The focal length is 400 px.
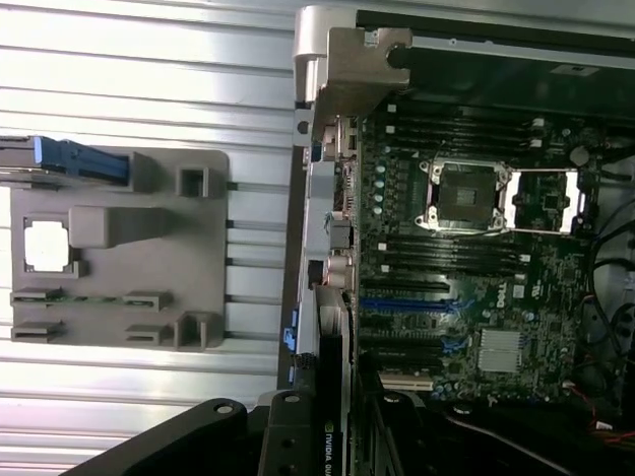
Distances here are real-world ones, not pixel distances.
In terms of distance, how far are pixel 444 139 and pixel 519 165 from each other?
0.084 metres

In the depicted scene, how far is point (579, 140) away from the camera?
41.1 cm

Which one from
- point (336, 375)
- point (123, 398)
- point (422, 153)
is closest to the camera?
point (336, 375)

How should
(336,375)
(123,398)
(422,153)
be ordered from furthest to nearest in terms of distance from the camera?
(123,398), (422,153), (336,375)

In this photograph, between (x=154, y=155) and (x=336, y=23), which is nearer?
(x=336, y=23)

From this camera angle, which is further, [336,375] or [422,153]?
[422,153]

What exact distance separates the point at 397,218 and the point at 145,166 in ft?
0.841

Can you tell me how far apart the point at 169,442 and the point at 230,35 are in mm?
416

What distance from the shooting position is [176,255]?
0.418 metres

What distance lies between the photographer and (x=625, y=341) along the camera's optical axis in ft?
1.323

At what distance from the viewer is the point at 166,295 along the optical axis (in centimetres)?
41.9

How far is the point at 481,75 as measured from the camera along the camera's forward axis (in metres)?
0.310

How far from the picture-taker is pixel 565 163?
412mm

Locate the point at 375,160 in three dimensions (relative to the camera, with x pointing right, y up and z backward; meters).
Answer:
(0.058, 0.078, -0.404)

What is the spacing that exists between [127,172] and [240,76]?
149 millimetres

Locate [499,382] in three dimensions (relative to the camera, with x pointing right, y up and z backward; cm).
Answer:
(19.6, -15.6, -42.5)

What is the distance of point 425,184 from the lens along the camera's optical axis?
40.7 cm

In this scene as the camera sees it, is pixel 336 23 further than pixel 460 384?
No

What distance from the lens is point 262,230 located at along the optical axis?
1.389 feet

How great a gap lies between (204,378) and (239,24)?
0.375 m

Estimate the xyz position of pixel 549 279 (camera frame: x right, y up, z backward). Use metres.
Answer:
(0.246, -0.044, -0.420)

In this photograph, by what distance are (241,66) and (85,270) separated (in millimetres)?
265

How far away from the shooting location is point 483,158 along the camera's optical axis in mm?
407
